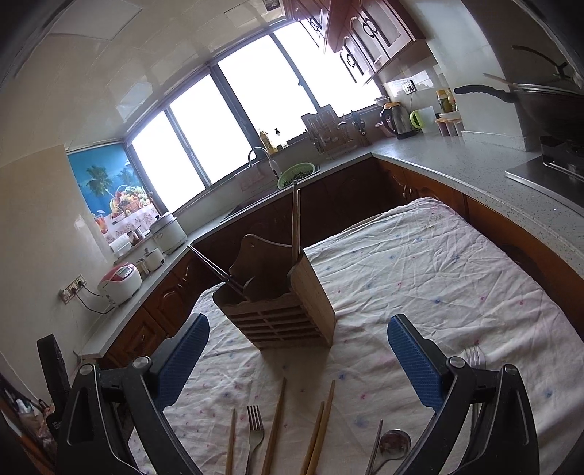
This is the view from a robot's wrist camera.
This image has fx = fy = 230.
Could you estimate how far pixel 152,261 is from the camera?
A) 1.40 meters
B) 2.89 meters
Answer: A)
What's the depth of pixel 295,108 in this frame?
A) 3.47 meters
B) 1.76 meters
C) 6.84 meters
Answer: B)
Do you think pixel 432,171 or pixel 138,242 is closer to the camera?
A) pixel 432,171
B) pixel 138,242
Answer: A)
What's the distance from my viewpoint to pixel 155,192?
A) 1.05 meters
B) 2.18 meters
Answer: B)
